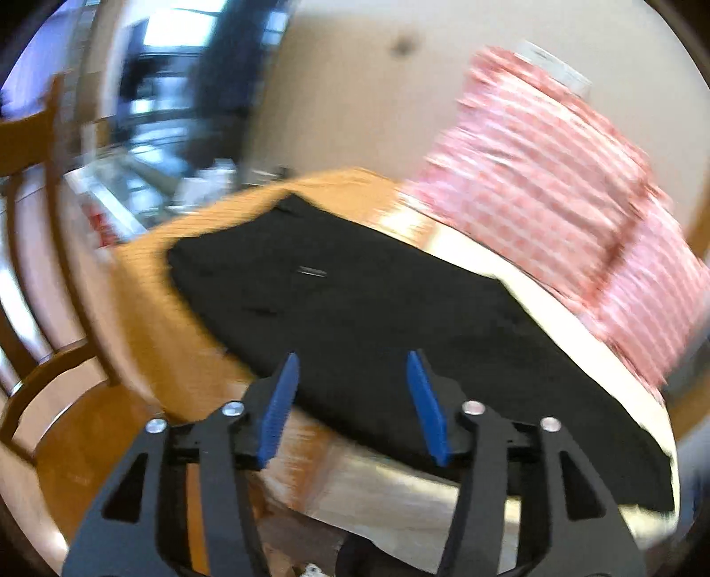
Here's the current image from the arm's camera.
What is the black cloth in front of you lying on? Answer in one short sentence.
It is lying on a bed with a yellowish cover.
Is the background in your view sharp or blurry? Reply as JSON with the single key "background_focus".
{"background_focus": "blurry"}
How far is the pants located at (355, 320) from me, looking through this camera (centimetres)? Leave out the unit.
21.2
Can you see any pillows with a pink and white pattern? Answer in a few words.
Yes, on the right.
